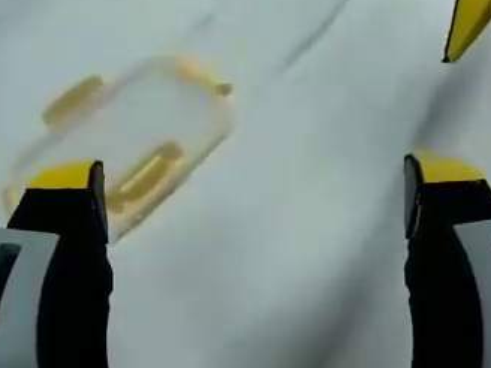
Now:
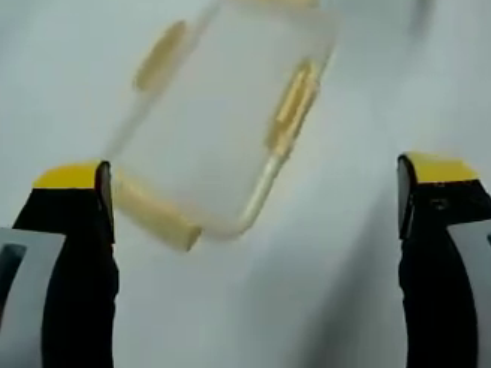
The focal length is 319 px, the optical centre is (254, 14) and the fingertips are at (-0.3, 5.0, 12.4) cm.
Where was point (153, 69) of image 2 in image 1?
[63, 110]
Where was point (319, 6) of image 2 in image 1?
[230, 94]
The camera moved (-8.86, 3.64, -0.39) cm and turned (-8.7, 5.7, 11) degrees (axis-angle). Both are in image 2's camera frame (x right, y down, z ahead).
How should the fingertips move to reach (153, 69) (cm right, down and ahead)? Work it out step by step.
Match in image 1: (63, 110)
Lens distortion: too large to triangulate
Depth ≈ 20.8 cm
Right of the camera ≈ -6.9 cm
Down from the camera ≈ 3.7 cm
From the fingertips = (right, down, depth) − fingertips = (-6.9, 3.7, 20.8) − (-0.3, 5.0, 12.4) = (-6.6, -1.3, 8.4) cm
Between the fingers? no
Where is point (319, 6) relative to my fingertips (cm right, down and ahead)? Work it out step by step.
Match in image 1: (230, 94)
Lens distortion: small
Without the rotation = (230, 94) rotated by (8.7, -5.7, -11) degrees = (210, 51)
Parallax in x = 210 − 319 = -109 px
Pixels from centre = 210 − 254 = -44 px
Depth = (focal length × move right − pixels from centre × move ahead) / parallax = (319 × (-8.86) − (-44) × (-0.39)) / (-109) = (-2826.34 − 17.16) / (-109) = -2843.5 / (-109) = 26.1 cm
Right of the camera = (x − centre x) × depth / focal length = (319 − 254) × 26.1 / 319 = 5.3 cm
Down from the camera = (y − centre y) × depth / focal length = (6 − 14) × 26.1 / 319 = -0.7 cm
From the fingertips = (right, down, depth) − fingertips = (5.3, -0.7, 26.1) − (-0.3, 5.0, 12.4) = (5.6, -5.7, 13.7) cm
Between the fingers? no
